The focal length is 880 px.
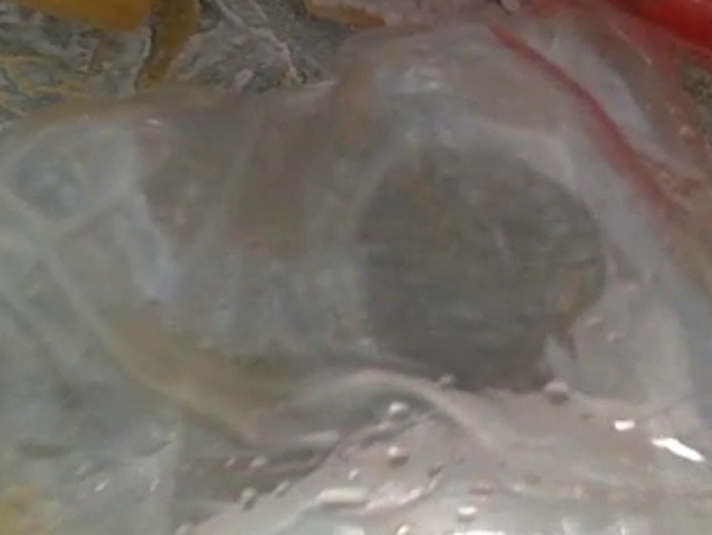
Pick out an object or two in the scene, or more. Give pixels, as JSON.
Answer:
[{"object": "clear bottle", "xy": [376, 385]}]

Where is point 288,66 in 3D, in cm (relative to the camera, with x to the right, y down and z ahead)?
(-0.8, -2.3, 10.2)

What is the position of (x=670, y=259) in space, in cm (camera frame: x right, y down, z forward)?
(4.0, -0.1, 10.8)

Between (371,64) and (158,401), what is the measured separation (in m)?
0.04

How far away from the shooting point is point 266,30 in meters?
0.10

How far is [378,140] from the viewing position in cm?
10.3

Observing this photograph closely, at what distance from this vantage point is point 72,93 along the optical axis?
3.93 inches

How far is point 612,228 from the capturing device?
10.5cm

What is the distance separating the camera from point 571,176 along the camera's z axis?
104 millimetres

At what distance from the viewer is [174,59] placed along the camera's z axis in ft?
0.33

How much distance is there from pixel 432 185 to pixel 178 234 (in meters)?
0.03

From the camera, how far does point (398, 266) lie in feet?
0.34

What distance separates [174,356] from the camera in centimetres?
9.7

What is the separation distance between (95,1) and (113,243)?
30 millimetres
